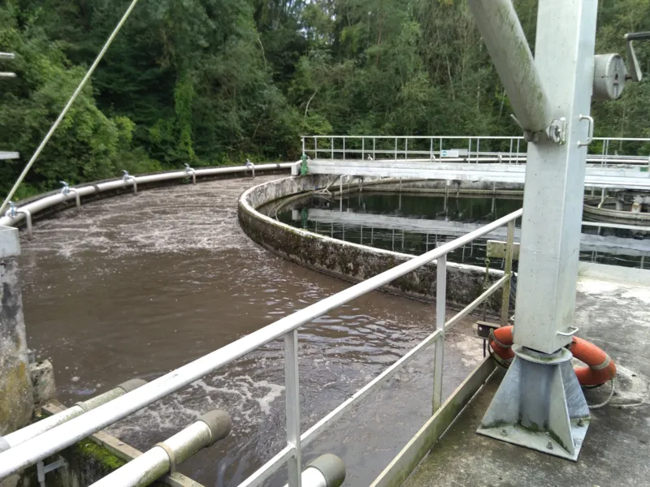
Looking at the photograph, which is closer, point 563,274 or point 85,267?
point 563,274

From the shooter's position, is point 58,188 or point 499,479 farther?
point 58,188

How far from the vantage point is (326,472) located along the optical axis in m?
1.78

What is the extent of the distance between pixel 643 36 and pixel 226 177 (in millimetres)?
18129

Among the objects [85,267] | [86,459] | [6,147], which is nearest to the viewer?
[86,459]

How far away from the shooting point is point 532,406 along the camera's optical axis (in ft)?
8.26

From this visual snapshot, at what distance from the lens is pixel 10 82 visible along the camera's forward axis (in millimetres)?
13453

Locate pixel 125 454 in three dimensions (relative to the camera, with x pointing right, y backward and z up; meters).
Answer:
(-1.17, -3.00, -1.24)

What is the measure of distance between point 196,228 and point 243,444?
7.79 m

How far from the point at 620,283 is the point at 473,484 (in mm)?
3640

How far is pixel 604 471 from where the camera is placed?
2.29 meters

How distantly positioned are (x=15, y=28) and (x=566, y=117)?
655 inches

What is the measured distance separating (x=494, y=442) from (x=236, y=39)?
76.0 ft

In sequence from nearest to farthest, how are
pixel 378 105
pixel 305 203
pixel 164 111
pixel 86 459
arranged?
pixel 86 459 → pixel 305 203 → pixel 164 111 → pixel 378 105

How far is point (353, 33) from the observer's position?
3312cm

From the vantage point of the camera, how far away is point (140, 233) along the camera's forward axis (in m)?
10.5

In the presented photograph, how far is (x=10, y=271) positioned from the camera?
333cm

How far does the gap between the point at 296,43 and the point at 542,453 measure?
3302cm

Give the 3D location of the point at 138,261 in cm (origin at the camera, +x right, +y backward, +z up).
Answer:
(-313, -859, -31)

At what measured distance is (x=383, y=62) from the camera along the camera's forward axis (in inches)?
1293

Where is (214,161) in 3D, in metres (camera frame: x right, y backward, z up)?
(-5.28, -24.50, 3.95)

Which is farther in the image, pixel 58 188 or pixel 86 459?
pixel 58 188

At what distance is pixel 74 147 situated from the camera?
1487 cm
